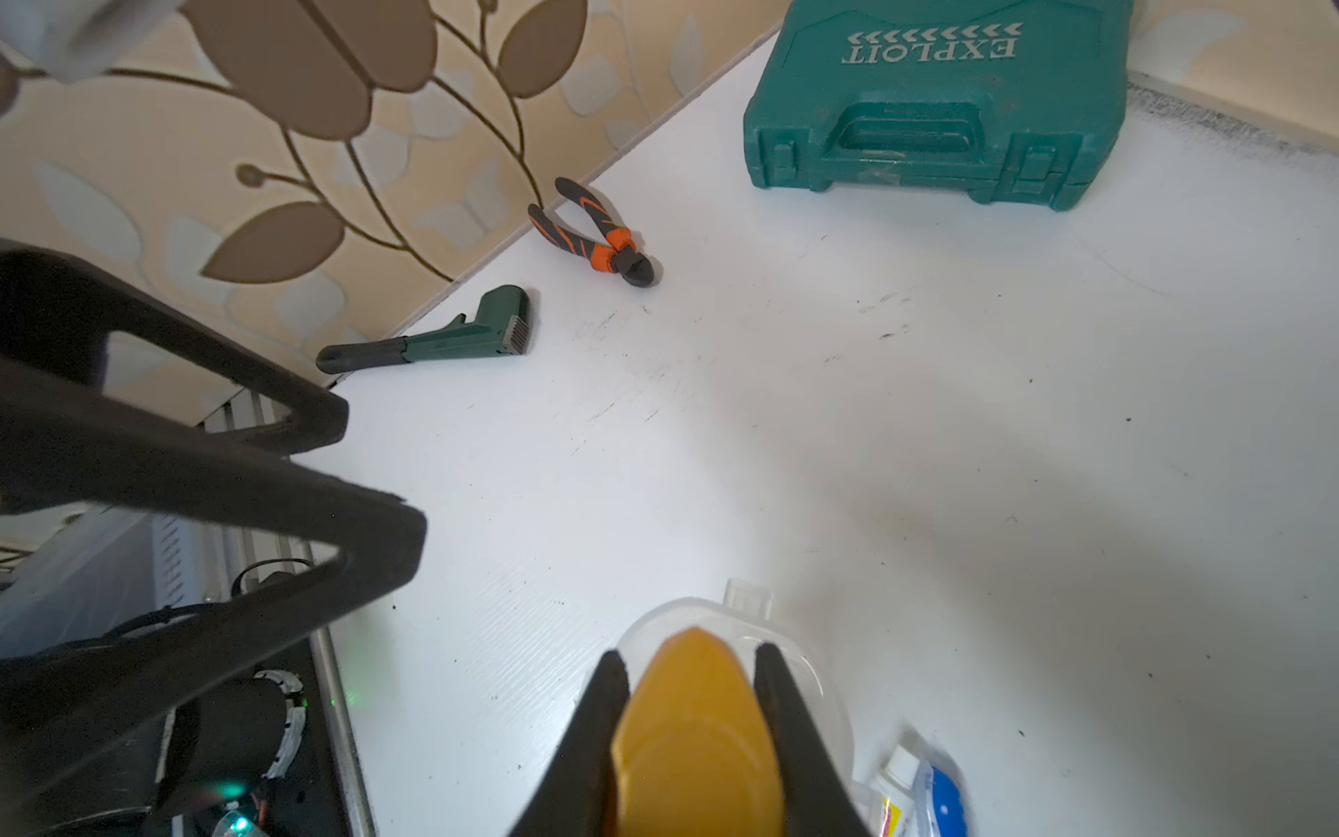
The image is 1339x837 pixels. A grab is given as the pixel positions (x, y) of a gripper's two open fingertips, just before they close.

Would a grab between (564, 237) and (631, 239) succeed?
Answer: No

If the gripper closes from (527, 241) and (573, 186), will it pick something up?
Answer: No

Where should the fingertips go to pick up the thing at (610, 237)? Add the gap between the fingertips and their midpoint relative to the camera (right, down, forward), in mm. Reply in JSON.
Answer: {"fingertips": [[572, 267], [621, 209]], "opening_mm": 70, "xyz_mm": [-76, -145, 426]}

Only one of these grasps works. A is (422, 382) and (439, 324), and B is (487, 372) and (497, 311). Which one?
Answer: A

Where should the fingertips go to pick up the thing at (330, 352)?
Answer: [[434, 369], [446, 317]]

